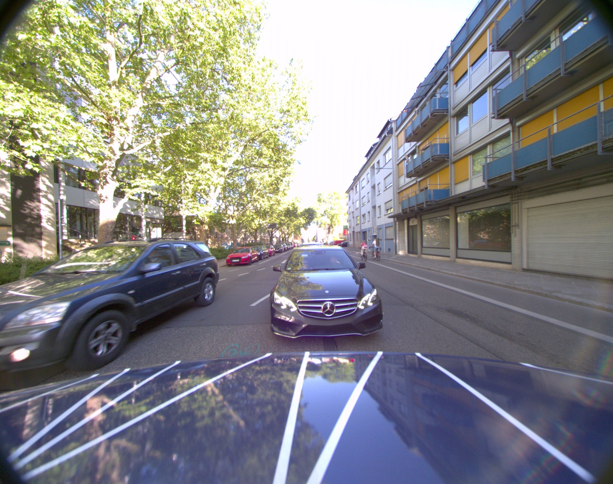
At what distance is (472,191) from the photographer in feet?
33.3

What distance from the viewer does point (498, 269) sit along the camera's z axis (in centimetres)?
1002

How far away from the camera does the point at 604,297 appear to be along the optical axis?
5.53m

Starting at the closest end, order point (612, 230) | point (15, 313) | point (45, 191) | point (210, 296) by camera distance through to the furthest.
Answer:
point (15, 313) < point (210, 296) < point (612, 230) < point (45, 191)

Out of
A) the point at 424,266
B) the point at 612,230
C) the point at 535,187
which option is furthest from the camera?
the point at 424,266

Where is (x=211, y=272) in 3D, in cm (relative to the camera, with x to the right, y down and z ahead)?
(-261, 76, 585)

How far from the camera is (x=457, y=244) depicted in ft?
42.1

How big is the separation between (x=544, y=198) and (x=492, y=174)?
192cm

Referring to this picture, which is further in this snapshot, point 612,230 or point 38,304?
point 612,230

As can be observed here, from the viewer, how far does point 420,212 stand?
54.7 ft

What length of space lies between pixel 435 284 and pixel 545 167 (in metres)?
4.85

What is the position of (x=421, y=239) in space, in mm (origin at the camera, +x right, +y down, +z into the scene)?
(8880, -353, 16854)

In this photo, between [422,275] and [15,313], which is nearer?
[15,313]

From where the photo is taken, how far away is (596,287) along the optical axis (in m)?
6.44

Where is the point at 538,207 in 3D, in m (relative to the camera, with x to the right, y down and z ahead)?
(8.81, -1.41, 8.23)

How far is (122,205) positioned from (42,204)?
7772 mm

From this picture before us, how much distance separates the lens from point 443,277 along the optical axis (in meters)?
9.87

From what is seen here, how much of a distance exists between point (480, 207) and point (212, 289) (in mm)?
12934

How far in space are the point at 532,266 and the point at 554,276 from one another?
866mm

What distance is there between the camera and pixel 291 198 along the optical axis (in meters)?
37.2

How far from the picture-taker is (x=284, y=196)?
35417mm

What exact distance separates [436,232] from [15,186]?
27238mm

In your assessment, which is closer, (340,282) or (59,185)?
(340,282)
